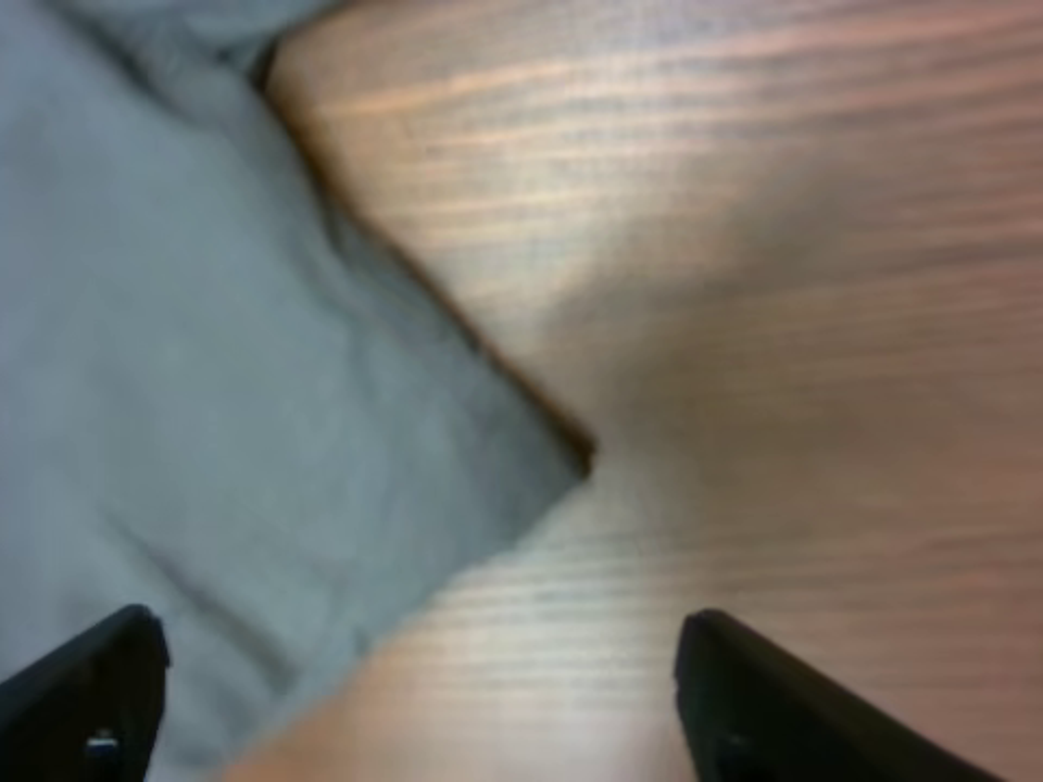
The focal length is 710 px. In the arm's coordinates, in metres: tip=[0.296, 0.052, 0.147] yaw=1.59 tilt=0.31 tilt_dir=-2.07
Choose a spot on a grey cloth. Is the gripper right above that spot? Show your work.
Grey cloth: pixel (144, 398)
Spot straight below the gripper: (544, 371)
Error right in the picture ≈ -0.161 m
Error up in the picture ≈ -0.024 m
Picture right, in the arm's axes = (cos(yaw), sin(yaw)) = (cos(1.59), sin(1.59)) = (-0.019, 1.000)
Picture up, in the arm's axes = (-sin(yaw), cos(yaw)) = (-1.000, -0.019)
Move = error right * picture right + error up * picture up = -0.161 * (-0.019, 1.000) + (-0.024) * (-1.000, -0.019) = (0.027, -0.161) m
Target = tip + move = (0.296, 0.052) + (0.027, -0.161) = (0.323, -0.109) m
Distance to move = sqrt(0.027^2 + (-0.161)^2) = 0.163 m
Lined up (within 0.02 m)? 0.163 >= 0.02, so no
